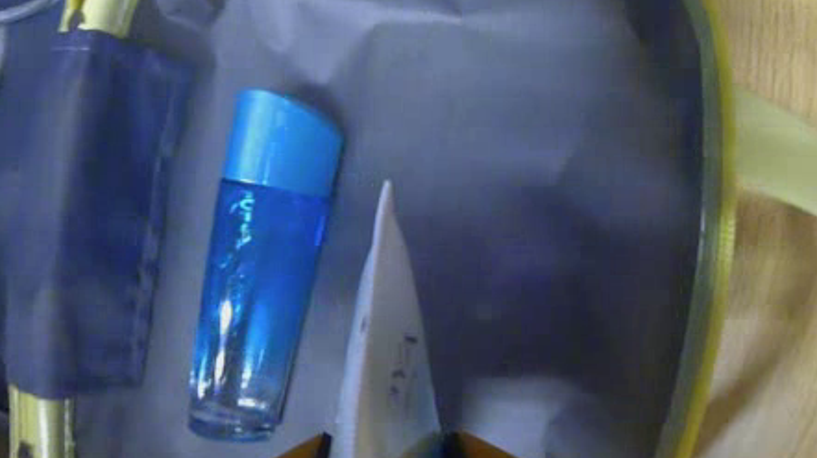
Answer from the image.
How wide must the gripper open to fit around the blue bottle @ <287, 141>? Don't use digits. Four centimetres
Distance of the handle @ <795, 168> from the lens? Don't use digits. Thirteen centimetres
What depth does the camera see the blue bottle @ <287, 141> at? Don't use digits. Twenty centimetres
